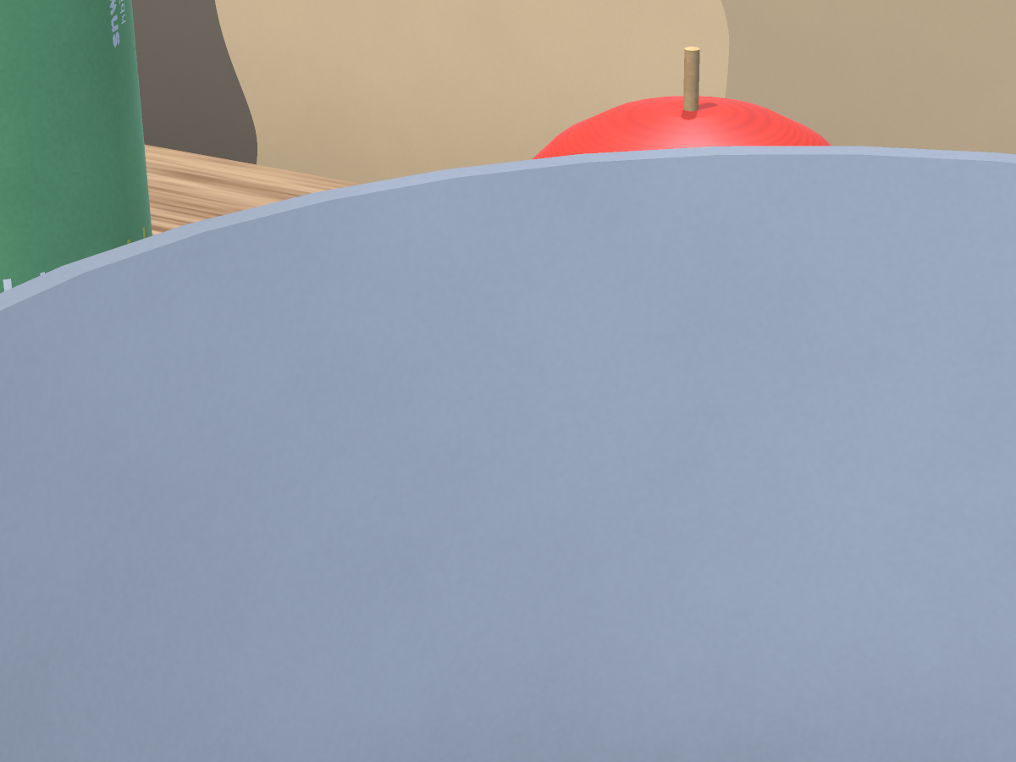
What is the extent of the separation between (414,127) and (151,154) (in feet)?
0.26

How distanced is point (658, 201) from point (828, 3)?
22.9 cm

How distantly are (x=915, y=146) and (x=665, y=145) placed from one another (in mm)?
122

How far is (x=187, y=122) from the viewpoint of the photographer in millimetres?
538

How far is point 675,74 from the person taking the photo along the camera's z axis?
1.509 ft

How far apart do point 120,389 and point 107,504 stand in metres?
0.01

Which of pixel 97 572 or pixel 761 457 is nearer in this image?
pixel 97 572

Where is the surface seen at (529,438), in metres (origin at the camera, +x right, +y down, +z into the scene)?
(0.002, 0.006, 0.228)

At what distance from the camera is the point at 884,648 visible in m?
0.24

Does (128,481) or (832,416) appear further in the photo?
(832,416)

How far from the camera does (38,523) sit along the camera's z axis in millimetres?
191

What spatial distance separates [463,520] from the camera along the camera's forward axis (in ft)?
0.75

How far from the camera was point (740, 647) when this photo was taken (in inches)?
9.53

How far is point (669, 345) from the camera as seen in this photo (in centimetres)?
22.7

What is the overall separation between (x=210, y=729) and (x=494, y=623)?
0.04 metres

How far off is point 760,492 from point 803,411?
0.01m

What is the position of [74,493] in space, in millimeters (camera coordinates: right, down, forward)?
(-41, 10, 194)

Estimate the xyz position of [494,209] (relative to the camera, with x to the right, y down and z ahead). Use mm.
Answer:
(-1, -18, 217)

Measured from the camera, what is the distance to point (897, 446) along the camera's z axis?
0.23 metres

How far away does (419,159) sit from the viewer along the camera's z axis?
1.653 feet

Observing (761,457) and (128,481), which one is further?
(761,457)
